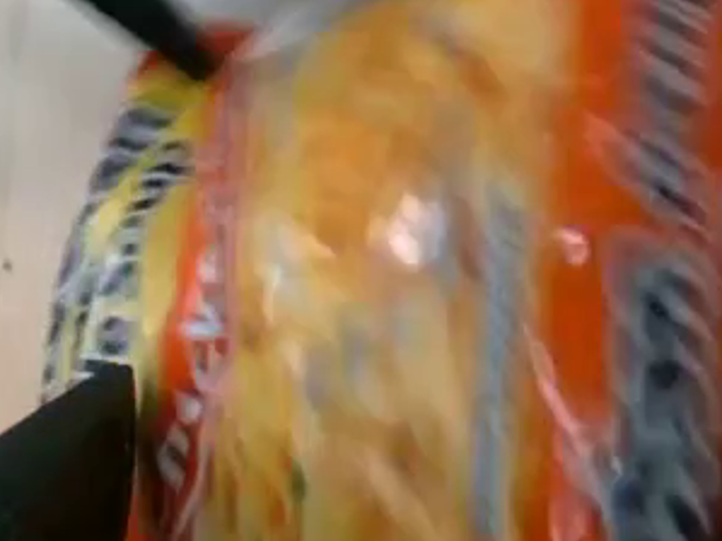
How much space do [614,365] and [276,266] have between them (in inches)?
1.44

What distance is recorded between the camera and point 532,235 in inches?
3.01

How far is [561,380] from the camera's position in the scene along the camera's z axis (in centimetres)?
7.3

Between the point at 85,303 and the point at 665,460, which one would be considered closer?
the point at 665,460

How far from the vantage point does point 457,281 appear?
0.258 ft

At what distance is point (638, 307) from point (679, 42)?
27 millimetres

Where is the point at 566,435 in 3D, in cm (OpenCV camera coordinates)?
(1.8, 1.5, 7.2)

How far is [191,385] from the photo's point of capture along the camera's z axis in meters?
0.09

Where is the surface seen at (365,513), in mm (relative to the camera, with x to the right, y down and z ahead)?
(0, 24, 78)

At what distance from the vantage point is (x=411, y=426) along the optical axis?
78 millimetres

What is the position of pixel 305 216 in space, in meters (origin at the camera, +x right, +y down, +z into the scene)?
(-0.007, -0.006, 0.088)

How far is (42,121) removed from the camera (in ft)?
0.62

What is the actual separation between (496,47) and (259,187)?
0.03 metres

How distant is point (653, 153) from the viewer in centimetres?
7.6

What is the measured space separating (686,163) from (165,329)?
0.06 m

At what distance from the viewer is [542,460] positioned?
7.2 cm

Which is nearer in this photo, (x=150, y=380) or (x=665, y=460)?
(x=665, y=460)

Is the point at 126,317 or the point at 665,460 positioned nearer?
the point at 665,460

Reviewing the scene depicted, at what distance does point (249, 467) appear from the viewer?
8.4cm

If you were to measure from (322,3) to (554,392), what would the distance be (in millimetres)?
56
